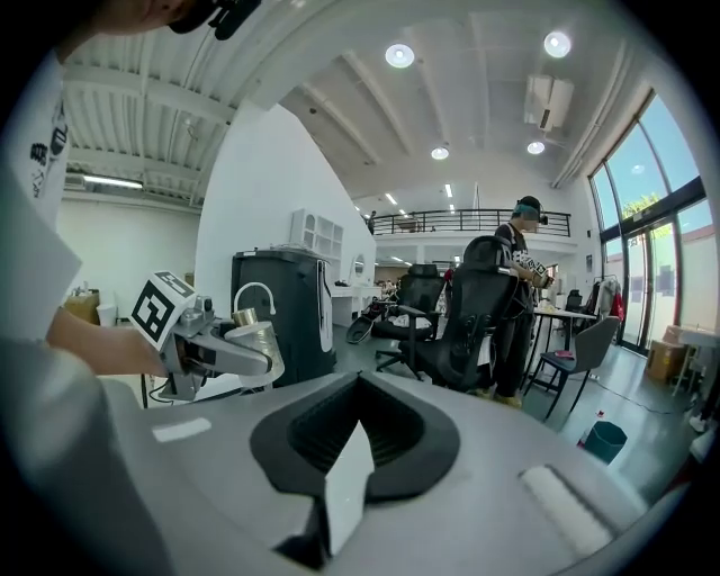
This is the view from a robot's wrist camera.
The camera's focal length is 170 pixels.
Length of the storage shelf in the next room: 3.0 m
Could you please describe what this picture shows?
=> A fisheye view of a bright, high-ceilinged indoor workspace shows a grey surface with a dark, pointed opening in front, a person's arm with a marker-covered gripper device on the left, and office chairs and another person standing in the background.
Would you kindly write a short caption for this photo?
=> People use hand-held gripper devices in a bright, open workspace with office chairs and tall windows.
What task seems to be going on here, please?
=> Handling an object with a hand-held gripper
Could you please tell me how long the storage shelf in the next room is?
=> The storage shelf in the next room is 3.0 m long.
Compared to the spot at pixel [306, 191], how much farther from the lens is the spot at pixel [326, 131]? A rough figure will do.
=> 1.7 metres
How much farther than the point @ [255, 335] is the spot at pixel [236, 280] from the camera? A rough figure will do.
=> 0.8 metres
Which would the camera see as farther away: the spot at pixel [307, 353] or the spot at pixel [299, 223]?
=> the spot at pixel [299, 223]
